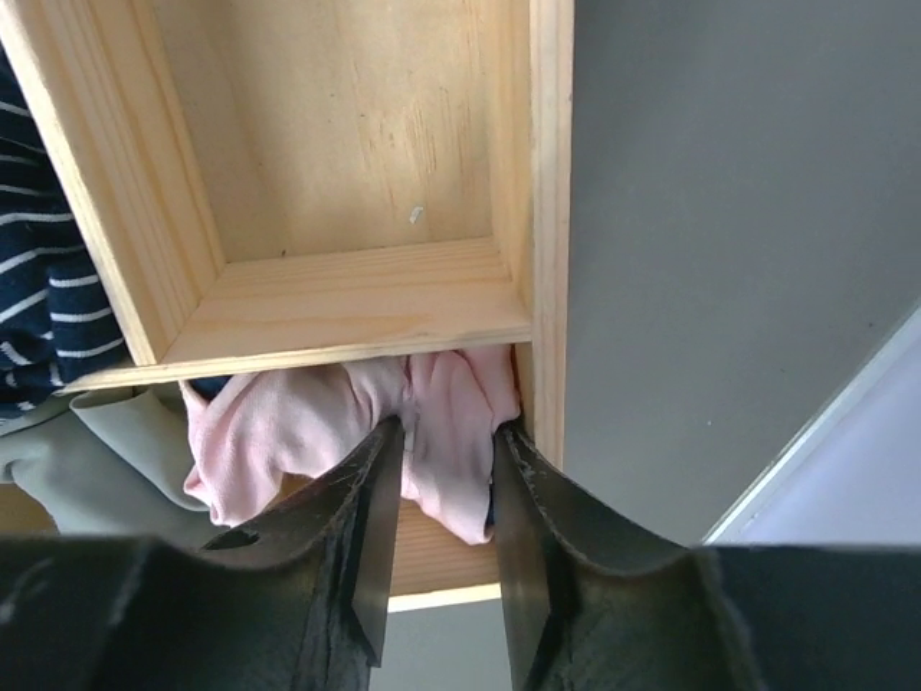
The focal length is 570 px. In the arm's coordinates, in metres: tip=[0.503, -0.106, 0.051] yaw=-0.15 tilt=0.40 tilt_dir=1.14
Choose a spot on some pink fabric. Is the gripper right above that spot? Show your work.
Pink fabric: pixel (285, 421)
Where the gripper would land: (446, 426)
Gap right in the picture ≈ -0.037 m
Gap up in the picture ≈ 0.014 m
Picture right, in the arm's axes = (cos(yaw), sin(yaw)) = (cos(-0.15), sin(-0.15)) = (0.989, -0.149)
Picture up, in the arm's axes = (-sin(yaw), cos(yaw)) = (0.149, 0.989)
Move = gap right · picture right + gap up · picture up = -0.037 · (0.989, -0.149) + 0.014 · (0.149, 0.989) = (-0.035, 0.019) m
Target = tip + move = (0.503, -0.106) + (-0.035, 0.019) = (0.468, -0.087) m
Length of the move = √((-0.035)² + 0.019²) = 0.040 m
Lined up (within 0.02 m)? 0.040 ≥ 0.02, so no
